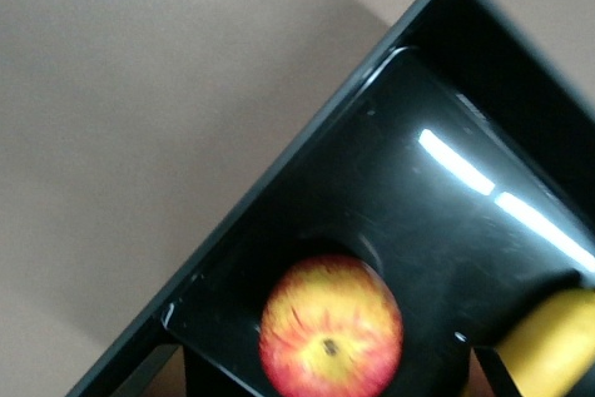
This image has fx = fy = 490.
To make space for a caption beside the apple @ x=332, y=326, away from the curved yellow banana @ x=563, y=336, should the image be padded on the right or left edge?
left
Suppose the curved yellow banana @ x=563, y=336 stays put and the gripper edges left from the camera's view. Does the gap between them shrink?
no
